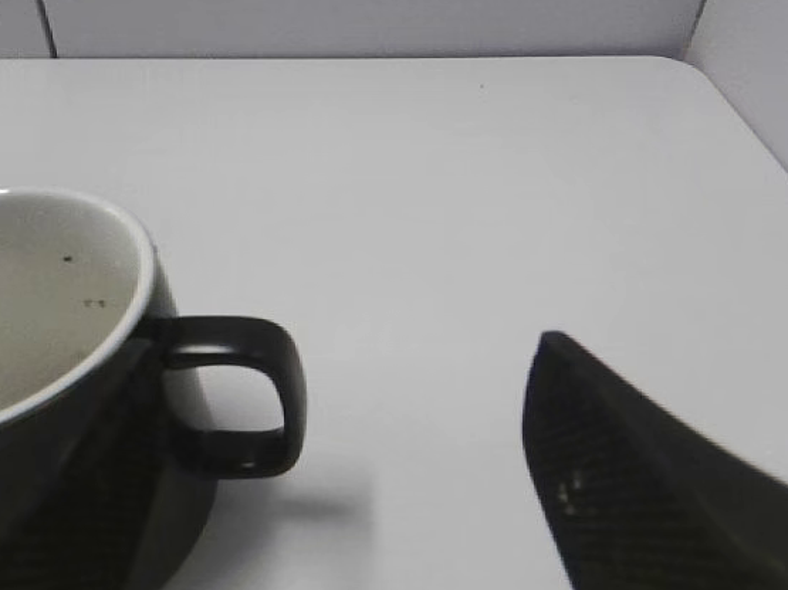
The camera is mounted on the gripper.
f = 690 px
> Guess how far the mug is from the lens. Answer in a sentence.
The photo places the mug at a depth of 80 mm.
> Does the mug lie on the left-hand or right-hand side of the gripper? Answer in a sentence.
The mug is positioned to the gripper's left.
